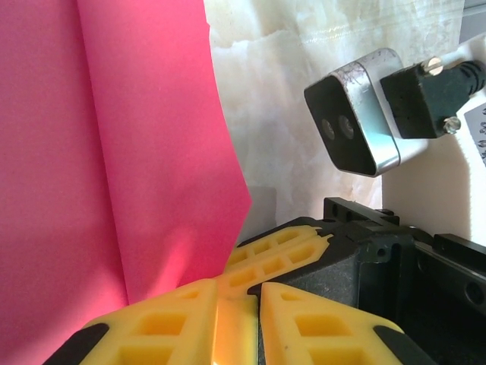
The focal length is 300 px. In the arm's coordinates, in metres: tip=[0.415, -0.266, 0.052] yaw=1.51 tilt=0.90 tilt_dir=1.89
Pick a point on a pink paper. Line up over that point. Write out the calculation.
Pink paper: at (179, 195)
Going straight down, the gripper lands at: (240, 294)
Gap right in the picture ≈ 0.000 m
Gap up in the picture ≈ 0.027 m
Picture right, in the arm's axes = (cos(yaw), sin(yaw)) = (cos(1.51), sin(1.51)) = (0.061, 0.998)
Picture up, in the arm's axes = (-sin(yaw), cos(yaw)) = (-0.998, 0.061)
Move = gap right × picture right + gap up × picture up = 0.000 × (0.061, 0.998) + 0.027 × (-0.998, 0.061) = (-0.027, 0.002) m
Target = tip + move = (0.415, -0.266) + (-0.027, 0.002) = (0.388, -0.264) m
Distance to move = √((-0.027)² + 0.002²) = 0.027 m
Lined up to begin with (within 0.02 m)? 0.027 ≥ 0.02, so no
